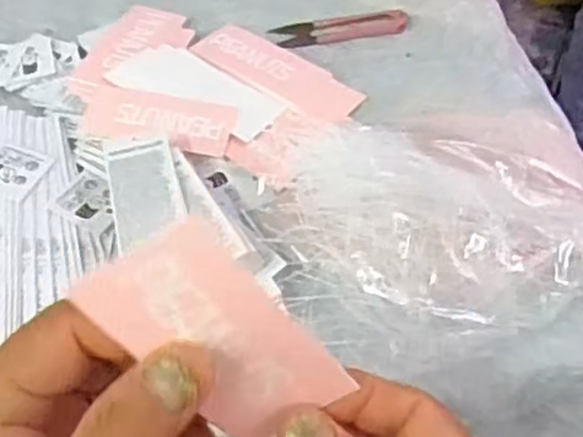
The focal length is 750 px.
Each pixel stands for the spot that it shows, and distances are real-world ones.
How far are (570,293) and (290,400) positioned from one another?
0.224 metres

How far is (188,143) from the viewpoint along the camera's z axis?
47.7 centimetres

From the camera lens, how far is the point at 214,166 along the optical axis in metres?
0.475

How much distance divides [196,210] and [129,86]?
0.444ft

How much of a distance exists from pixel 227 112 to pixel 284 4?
133 mm

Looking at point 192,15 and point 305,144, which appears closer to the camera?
point 305,144

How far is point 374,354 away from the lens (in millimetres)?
391

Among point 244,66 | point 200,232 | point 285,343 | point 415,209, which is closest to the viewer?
point 200,232

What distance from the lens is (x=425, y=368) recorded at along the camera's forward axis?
393 mm

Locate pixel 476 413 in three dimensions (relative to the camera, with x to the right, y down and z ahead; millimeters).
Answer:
(102, 107, 408)

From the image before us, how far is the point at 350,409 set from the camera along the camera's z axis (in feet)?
0.836

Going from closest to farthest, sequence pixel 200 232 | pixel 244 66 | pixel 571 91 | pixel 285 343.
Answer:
pixel 200 232
pixel 285 343
pixel 244 66
pixel 571 91

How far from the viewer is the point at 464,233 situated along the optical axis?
0.408 meters

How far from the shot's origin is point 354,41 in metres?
0.556

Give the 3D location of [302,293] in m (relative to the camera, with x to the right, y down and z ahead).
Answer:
(0.006, 0.042, 0.417)

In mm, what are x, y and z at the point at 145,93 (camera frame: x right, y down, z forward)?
(-98, -83, 503)

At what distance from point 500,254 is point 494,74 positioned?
17.3 cm

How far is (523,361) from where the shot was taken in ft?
1.329

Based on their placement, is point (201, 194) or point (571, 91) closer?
point (201, 194)

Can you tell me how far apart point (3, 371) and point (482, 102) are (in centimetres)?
38.1

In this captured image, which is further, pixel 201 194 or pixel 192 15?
pixel 192 15

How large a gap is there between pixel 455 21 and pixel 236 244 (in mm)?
280

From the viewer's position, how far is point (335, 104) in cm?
50.7
